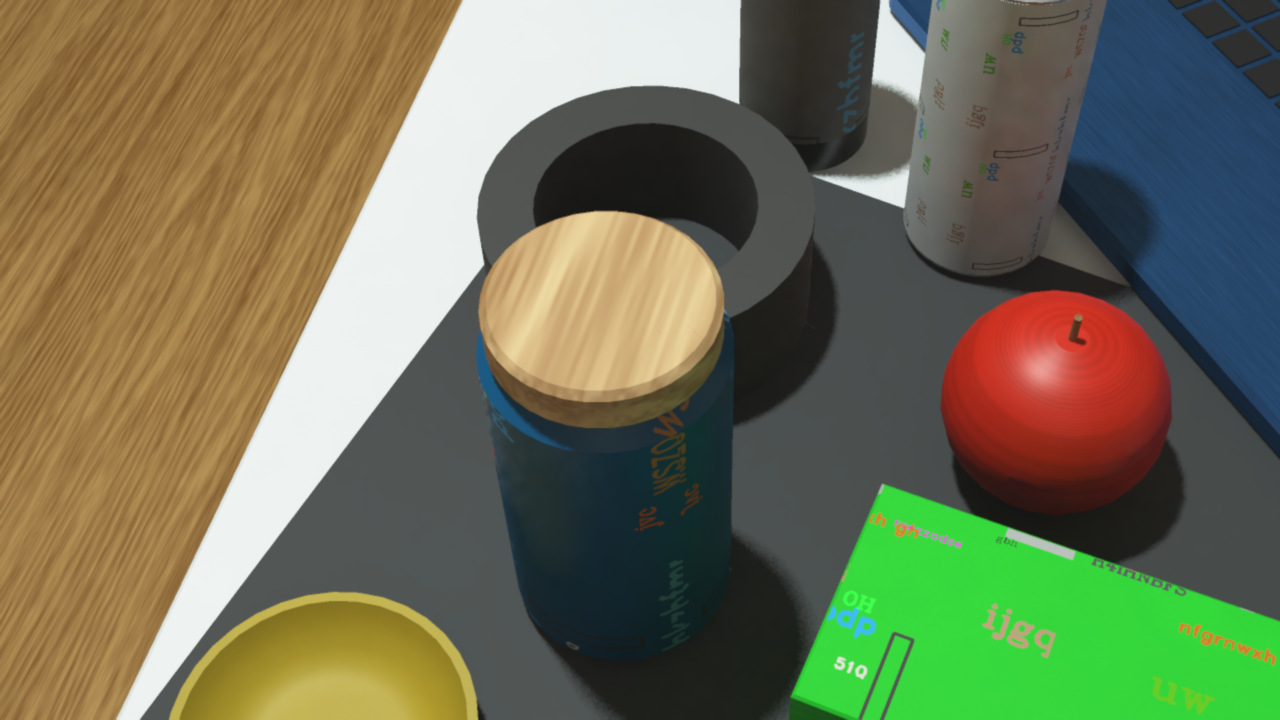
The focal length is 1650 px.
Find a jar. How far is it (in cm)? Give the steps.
Location: (611, 429)
Edge pixels: (490, 435), (732, 435)
Apparent size = 732 - 490 = 242 px
True size ~ 6.4 cm
Distance = focal length * true size / apparent size = 1650 * 6.4 / 242 = 43.6 cm
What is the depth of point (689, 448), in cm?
42.4
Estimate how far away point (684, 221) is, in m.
0.616
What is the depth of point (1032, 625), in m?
0.420
